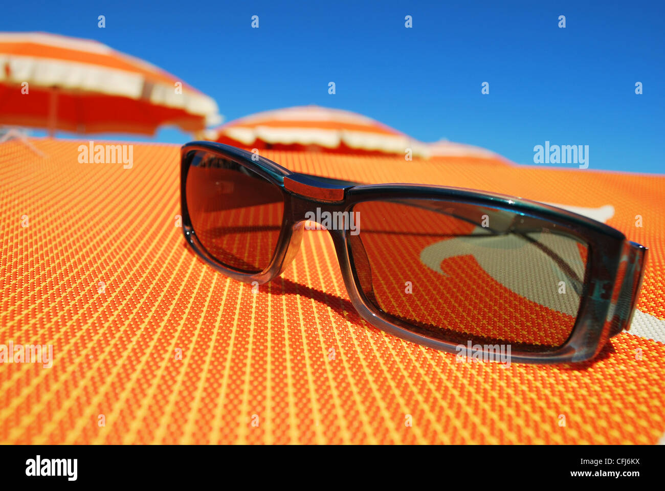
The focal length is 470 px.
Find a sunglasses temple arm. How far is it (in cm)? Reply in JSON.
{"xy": [627, 286], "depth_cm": 10.2}
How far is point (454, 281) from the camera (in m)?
0.127
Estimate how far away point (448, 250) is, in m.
0.133
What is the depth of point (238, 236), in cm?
16.3
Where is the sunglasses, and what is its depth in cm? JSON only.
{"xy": [423, 254], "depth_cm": 13.4}
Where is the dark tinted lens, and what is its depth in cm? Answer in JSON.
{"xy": [469, 271], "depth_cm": 12.7}
